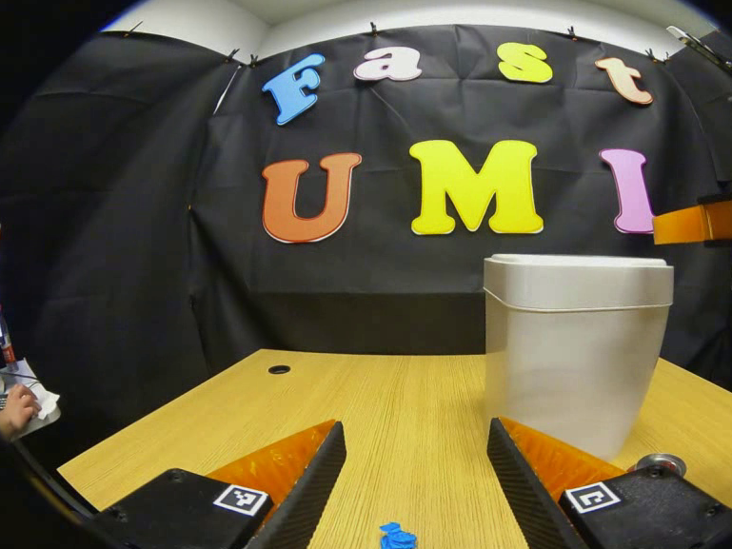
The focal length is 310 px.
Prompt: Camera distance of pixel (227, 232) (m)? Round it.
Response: around 0.82 m

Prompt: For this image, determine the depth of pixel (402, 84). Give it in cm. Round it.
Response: around 75 cm

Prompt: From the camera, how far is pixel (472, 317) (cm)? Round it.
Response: around 67 cm

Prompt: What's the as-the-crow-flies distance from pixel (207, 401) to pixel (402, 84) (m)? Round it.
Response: around 1.02 m

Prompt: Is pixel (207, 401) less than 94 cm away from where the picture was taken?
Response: yes

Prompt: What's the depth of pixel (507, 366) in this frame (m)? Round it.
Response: around 0.24 m

